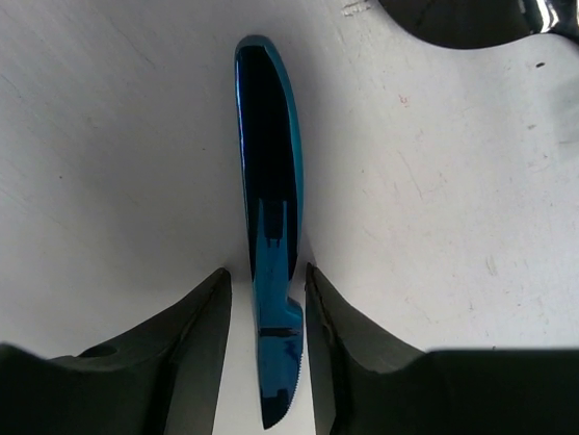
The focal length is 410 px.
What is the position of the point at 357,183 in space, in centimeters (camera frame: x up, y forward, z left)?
(1.0, 12.1, -2.0)

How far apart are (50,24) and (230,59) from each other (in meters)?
0.04

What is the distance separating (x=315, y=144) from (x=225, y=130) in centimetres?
2.5

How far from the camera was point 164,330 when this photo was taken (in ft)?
0.28

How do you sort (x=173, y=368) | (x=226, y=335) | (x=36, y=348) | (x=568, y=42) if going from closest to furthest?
1. (x=173, y=368)
2. (x=568, y=42)
3. (x=226, y=335)
4. (x=36, y=348)

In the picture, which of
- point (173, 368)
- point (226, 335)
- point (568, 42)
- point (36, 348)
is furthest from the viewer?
point (36, 348)

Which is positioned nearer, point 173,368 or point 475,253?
point 173,368

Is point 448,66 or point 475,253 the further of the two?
point 475,253

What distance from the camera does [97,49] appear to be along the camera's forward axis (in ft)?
0.31

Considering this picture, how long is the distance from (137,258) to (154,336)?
6.7 centimetres

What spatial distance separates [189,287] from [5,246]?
0.06 metres

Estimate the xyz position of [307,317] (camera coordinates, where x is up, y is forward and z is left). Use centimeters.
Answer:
(-3.4, 13.8, -0.6)

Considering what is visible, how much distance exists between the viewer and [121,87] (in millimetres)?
101

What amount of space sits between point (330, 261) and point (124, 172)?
73 millimetres

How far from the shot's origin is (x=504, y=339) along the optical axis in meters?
0.18

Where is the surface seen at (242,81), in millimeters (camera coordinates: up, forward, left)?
(32, 98, 11)

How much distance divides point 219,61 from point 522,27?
6.7 cm

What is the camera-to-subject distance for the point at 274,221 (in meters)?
0.12

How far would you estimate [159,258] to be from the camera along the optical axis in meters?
0.14

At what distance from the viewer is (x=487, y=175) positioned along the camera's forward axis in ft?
0.39

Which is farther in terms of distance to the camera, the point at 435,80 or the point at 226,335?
the point at 226,335

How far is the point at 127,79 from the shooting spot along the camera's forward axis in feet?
0.33

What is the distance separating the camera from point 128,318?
16.7 cm
